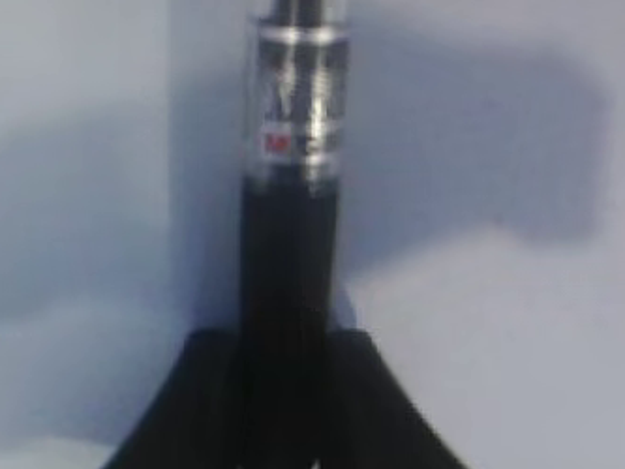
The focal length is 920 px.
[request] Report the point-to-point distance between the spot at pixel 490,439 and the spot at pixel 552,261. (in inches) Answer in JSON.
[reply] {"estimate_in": 1.0}
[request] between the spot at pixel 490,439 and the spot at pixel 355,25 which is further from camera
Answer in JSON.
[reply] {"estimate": "spot at pixel 490,439"}
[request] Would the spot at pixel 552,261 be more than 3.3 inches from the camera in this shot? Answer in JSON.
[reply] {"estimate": true}
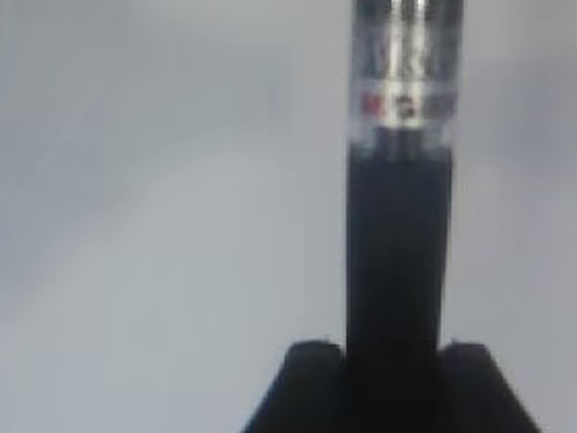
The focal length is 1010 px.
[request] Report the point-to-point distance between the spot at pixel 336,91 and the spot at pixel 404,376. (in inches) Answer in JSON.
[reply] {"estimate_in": 6.2}
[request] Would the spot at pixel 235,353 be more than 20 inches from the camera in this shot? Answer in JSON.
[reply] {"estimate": false}
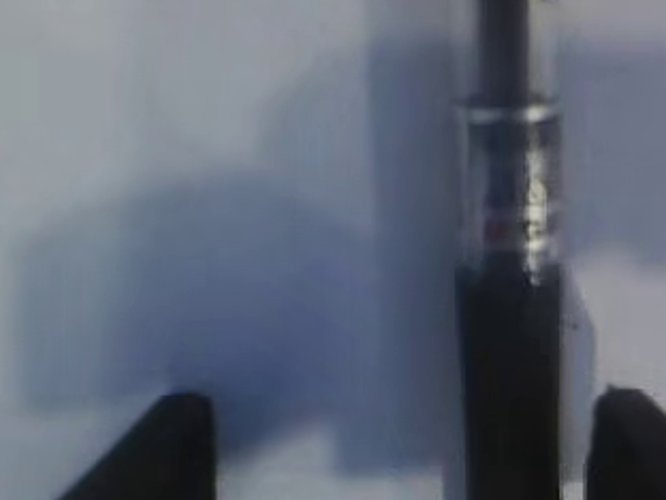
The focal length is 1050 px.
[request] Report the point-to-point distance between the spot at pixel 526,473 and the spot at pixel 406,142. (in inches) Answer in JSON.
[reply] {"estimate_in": 1.6}
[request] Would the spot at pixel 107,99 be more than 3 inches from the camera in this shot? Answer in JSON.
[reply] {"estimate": true}
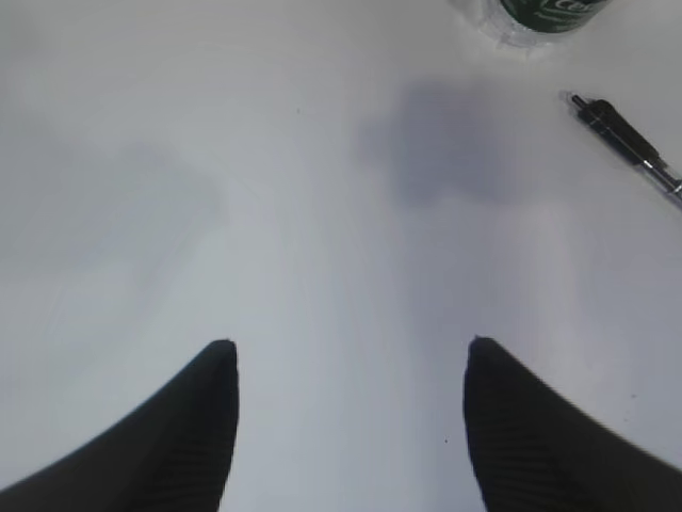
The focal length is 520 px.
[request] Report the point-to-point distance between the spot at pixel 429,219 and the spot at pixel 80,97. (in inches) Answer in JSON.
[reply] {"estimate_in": 7.8}
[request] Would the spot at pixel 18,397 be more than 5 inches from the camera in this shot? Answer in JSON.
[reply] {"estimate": true}
